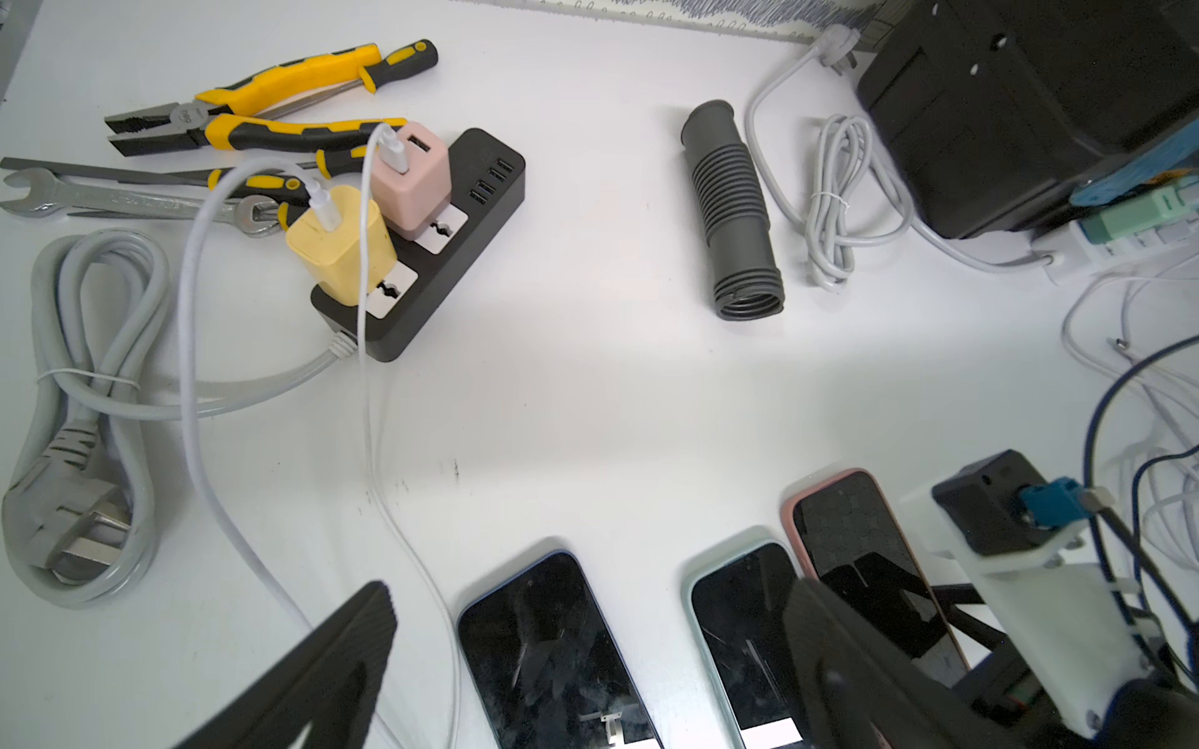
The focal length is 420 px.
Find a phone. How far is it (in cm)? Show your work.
Position in the image: (559, 698)
Edges: (484, 707), (616, 646)
Size in the image = sqrt((616 - 484)**2 + (707 - 646)**2) = 145 px
Physical size ~ 7.1 cm
Depth = focal length * physical size / size in the image = 420 * 7.1 / 145 = 20.6 cm
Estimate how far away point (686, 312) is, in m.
0.312
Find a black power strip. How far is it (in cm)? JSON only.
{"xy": [484, 165], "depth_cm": 28.4}
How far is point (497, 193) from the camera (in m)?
0.279
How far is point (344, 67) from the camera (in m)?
0.307
